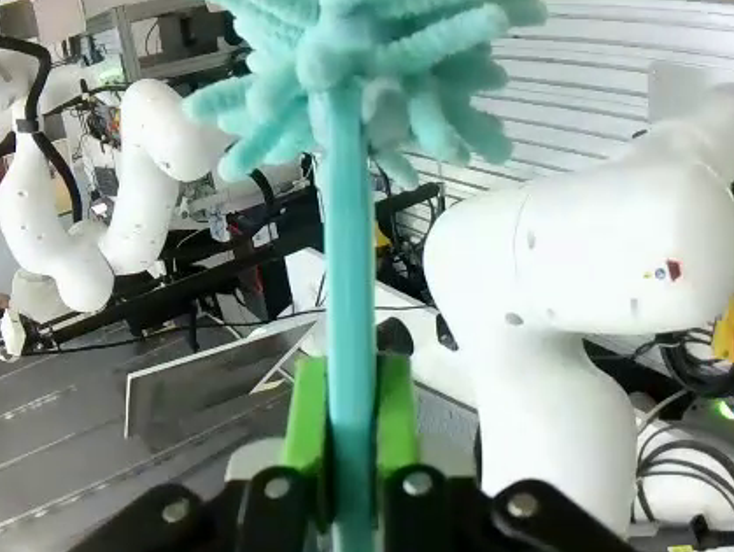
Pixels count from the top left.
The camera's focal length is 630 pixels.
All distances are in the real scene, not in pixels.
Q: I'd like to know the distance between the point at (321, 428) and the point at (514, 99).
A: 81cm
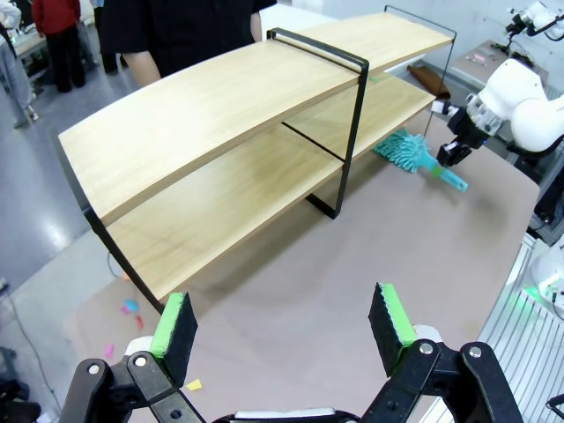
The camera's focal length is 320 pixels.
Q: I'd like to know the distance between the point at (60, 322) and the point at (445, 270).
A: 165cm
